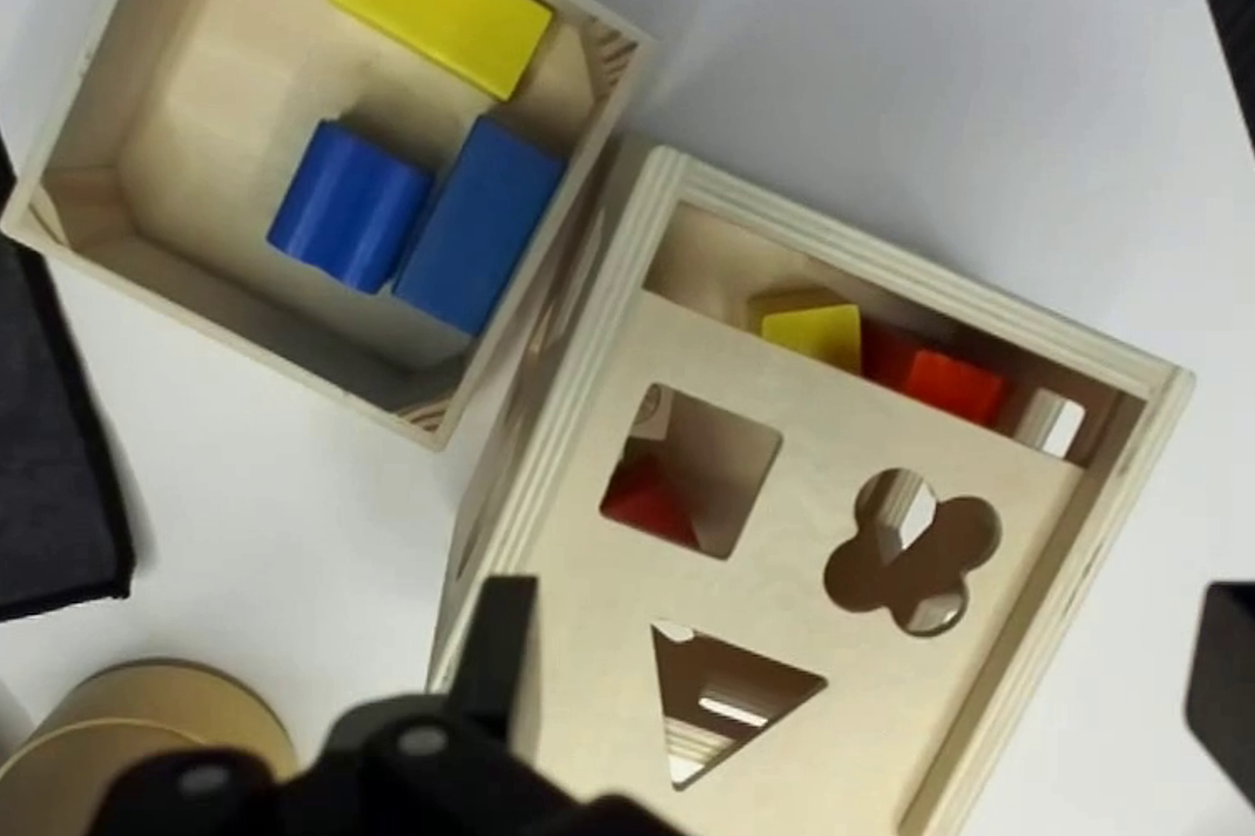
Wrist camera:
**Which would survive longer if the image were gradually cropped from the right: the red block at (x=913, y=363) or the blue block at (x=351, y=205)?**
The blue block

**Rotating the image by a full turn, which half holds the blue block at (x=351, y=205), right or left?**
Left

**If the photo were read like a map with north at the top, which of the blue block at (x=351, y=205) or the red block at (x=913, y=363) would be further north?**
The blue block

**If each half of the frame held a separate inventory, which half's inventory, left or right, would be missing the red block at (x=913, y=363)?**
Left

